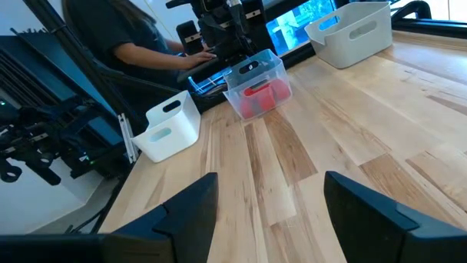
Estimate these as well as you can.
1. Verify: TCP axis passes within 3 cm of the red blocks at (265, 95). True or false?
False
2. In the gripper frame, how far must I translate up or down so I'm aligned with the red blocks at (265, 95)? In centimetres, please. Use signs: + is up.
-4.2
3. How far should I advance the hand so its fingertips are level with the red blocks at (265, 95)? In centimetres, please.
42.1
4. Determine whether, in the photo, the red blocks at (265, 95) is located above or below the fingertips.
Above
